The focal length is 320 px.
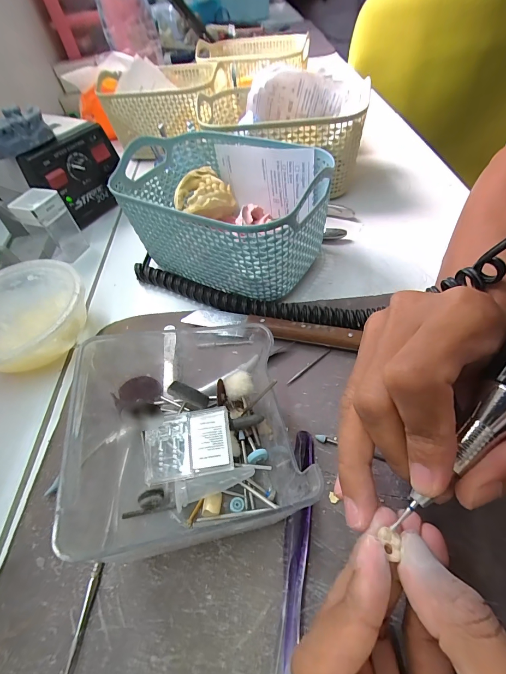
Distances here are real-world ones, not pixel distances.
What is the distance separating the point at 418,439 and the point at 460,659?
6.2 cm

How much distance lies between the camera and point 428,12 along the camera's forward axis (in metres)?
0.583

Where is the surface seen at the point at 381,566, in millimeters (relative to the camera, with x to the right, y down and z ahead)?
(44, 79, 104)

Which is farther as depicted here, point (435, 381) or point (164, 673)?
point (164, 673)

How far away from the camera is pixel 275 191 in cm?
29.5

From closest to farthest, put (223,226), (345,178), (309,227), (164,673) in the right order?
(164,673)
(223,226)
(309,227)
(345,178)

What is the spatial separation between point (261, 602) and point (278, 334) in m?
0.158

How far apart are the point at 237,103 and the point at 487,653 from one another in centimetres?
47.7

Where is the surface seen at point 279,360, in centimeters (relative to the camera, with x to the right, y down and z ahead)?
(2.0, 1.8, 23.2)

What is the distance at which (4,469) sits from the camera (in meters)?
0.217

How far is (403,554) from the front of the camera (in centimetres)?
10.9

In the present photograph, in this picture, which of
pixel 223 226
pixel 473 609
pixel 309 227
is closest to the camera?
pixel 473 609

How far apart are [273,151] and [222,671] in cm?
33.5

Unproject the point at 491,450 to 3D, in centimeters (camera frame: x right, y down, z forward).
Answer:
(8.6, 4.1, 10.9)

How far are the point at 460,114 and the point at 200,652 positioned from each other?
103.6 cm

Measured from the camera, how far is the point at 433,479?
106mm

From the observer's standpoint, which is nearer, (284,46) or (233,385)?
(233,385)

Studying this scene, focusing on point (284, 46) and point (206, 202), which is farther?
point (284, 46)

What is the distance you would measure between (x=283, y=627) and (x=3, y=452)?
8.32 inches

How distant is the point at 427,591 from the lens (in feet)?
0.322

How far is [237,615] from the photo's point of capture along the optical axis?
14.5 cm

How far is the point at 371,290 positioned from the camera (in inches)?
10.62

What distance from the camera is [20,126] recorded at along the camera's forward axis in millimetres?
310
